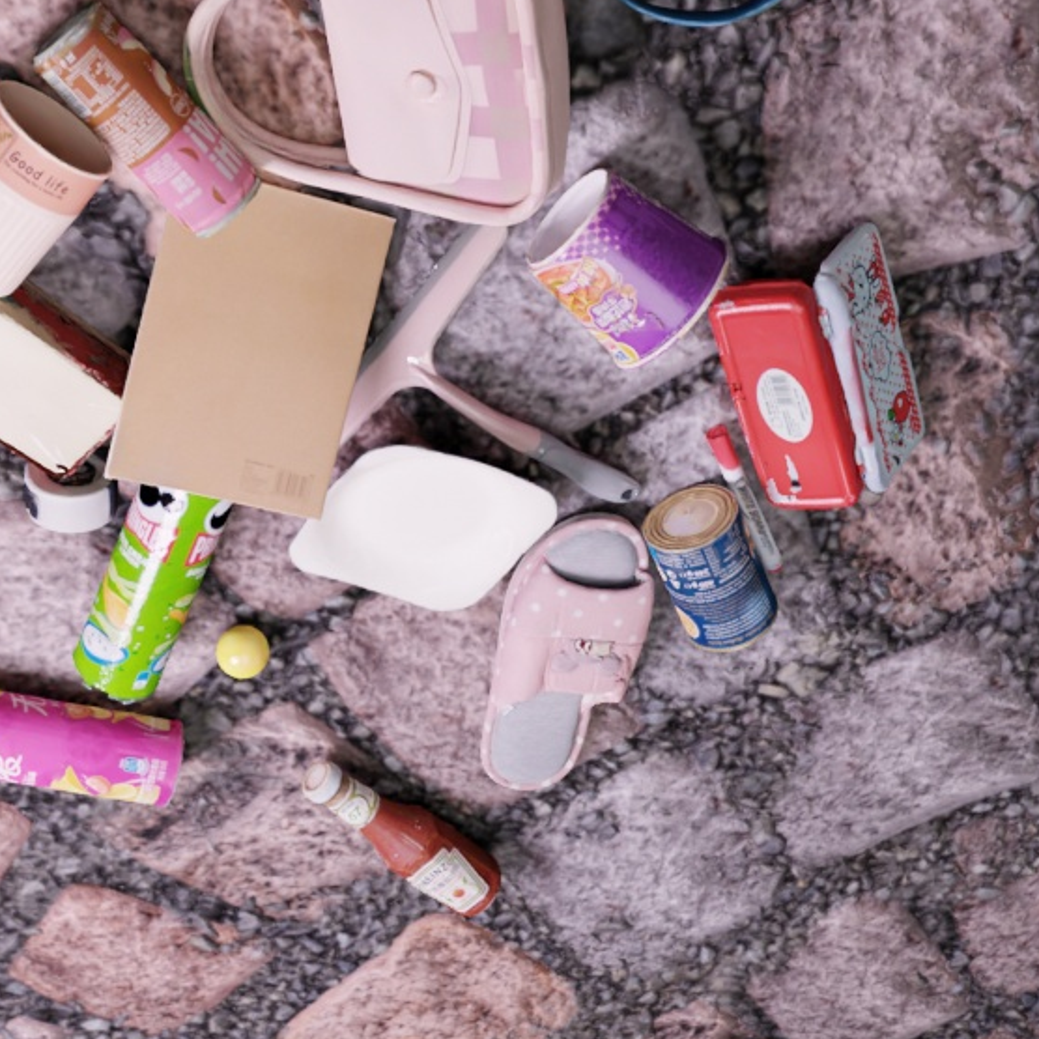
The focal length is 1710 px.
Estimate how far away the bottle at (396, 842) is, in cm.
143.0
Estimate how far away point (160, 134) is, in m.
1.018
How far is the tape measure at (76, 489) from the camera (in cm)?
119.0
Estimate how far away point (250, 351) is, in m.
1.125
